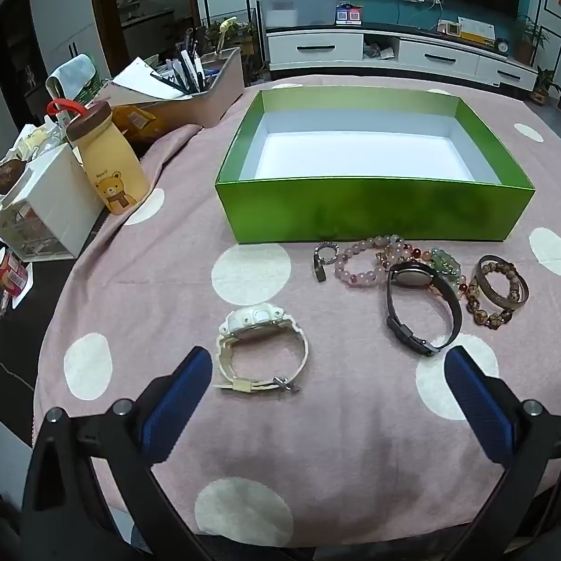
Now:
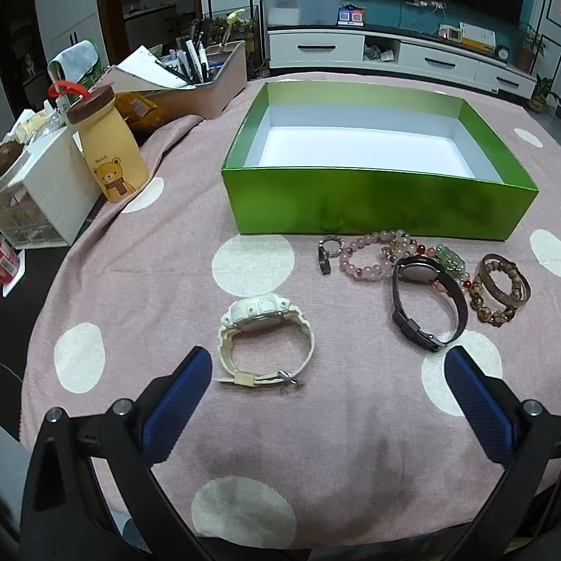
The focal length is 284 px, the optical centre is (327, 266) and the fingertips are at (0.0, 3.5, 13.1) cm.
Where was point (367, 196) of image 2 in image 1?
[361, 203]
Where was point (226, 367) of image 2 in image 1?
[225, 374]
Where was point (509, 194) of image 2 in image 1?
[505, 195]
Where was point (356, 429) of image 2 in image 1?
[350, 433]
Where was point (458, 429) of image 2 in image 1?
[453, 432]
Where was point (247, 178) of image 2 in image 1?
[242, 190]
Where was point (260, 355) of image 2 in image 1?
[258, 362]
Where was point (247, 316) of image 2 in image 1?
[242, 326]
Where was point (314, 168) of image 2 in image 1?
[306, 180]
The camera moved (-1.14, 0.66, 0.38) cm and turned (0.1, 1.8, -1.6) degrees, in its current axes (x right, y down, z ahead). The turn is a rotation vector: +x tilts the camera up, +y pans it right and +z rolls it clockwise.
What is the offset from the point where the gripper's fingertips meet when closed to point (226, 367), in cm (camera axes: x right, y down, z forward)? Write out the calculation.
In image 1: (225, 374)
Lens distortion: too large to triangulate
Depth ~ 16.6 cm
Right of the camera ~ -6.5 cm
Down from the camera ~ 6.5 cm
From the fingertips = (right, down, depth) - fingertips = (-6.5, 6.5, 16.6) - (0.0, 3.5, 13.1) = (-6.5, 3.0, 3.5) cm
Between the fingers? no
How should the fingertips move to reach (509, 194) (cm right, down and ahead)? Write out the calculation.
In image 1: (505, 195)
Lens distortion: too large to triangulate
Depth ~ 20.4 cm
Right of the camera ~ 15.8 cm
Down from the camera ~ -6.3 cm
From the fingertips = (right, down, depth) - fingertips = (15.8, -6.3, 20.4) - (0.0, 3.5, 13.1) = (15.8, -9.8, 7.3) cm
Between the fingers? no
